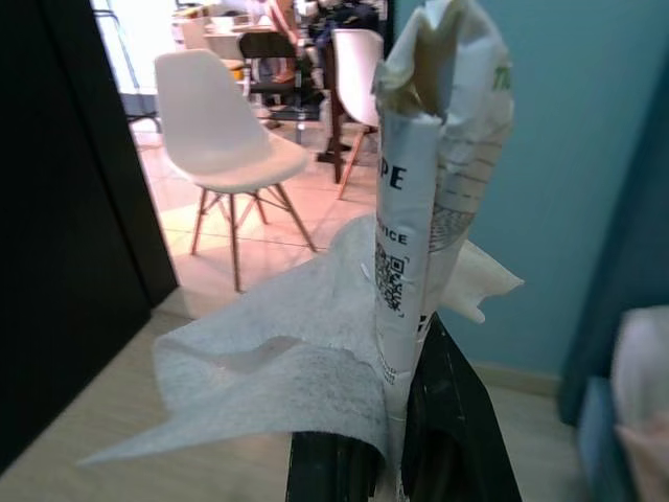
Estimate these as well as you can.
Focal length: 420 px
Prompt: Now find how far the white tissue at pixel x=418, y=240 is from the surface at x=436, y=212.
Response: ~0.4 centimeters.

Prompt: Quick one: depth of the surface at x=297, y=420?
Response: ~6.4 centimeters.

Prompt: What's the straight distance from the surface at x=297, y=420 over to the surface at x=439, y=219?
Response: ~3.7 centimeters.

